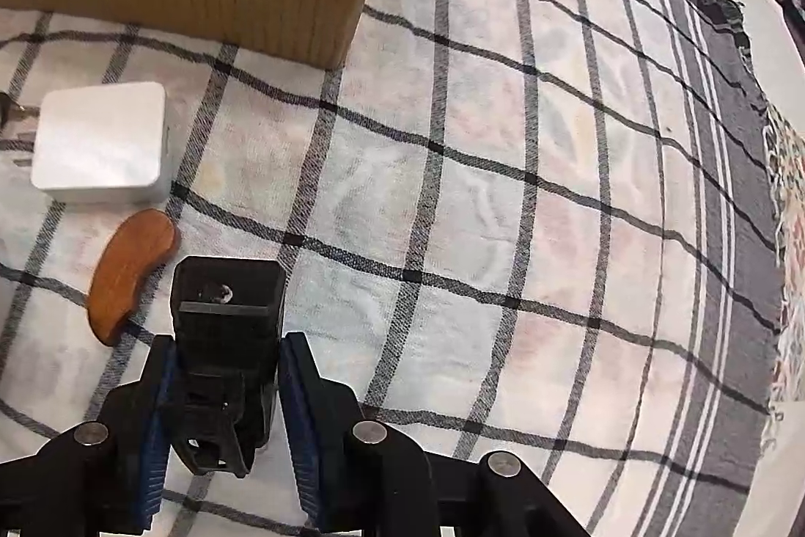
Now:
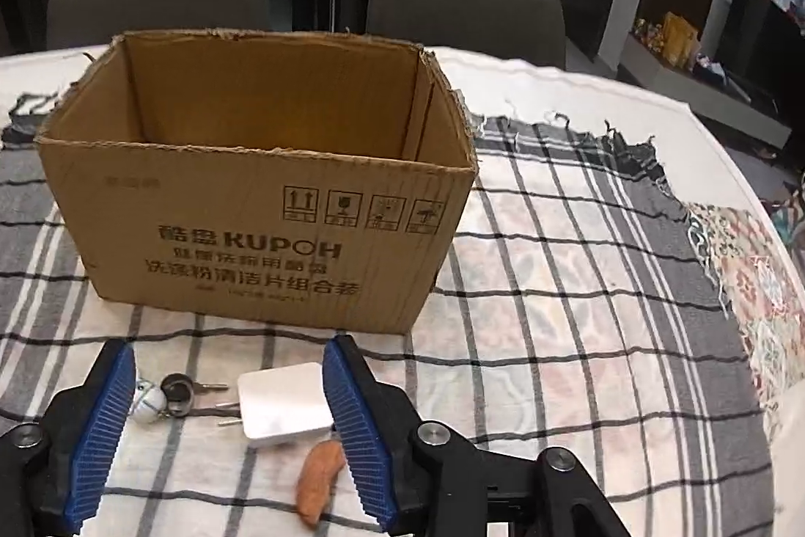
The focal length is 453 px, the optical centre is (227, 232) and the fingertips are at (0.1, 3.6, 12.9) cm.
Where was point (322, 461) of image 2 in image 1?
[135, 242]
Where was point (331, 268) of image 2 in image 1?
out of view
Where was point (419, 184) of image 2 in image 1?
out of view
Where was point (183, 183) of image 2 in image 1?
out of view
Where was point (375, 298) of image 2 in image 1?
out of view
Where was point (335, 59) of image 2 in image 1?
out of view
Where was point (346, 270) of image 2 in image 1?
out of view
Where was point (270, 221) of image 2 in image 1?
out of view
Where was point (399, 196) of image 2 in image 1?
out of view
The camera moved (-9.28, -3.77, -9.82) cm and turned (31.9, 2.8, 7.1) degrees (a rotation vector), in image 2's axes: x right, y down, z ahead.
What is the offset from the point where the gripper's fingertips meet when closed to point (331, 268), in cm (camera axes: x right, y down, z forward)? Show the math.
Match in image 1: out of view, so can't triangulate
Depth ~ 25.5 cm
Right of the camera = (x - centre x) * depth / focal length = (331 - 227) * 25.5 / 453 = 5.9 cm
Down from the camera = (y - centre y) * depth / focal length = (268 - 232) * 25.5 / 453 = 2.0 cm
Offset = (right, down, depth) - fingertips = (5.9, 2.0, 25.5) - (0.1, 3.6, 12.9) = (5.8, -1.6, 12.6) cm
Between the fingers? no
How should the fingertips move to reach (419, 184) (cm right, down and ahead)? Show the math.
Match in image 1: out of view, so can't triangulate
Depth ~ 19.7 cm
Right of the camera ~ 9.0 cm
Down from the camera ~ -2.2 cm
Offset = (right, down, depth) - fingertips = (9.0, -2.2, 19.7) - (0.1, 3.6, 12.9) = (8.9, -5.8, 6.8) cm
Between the fingers? no
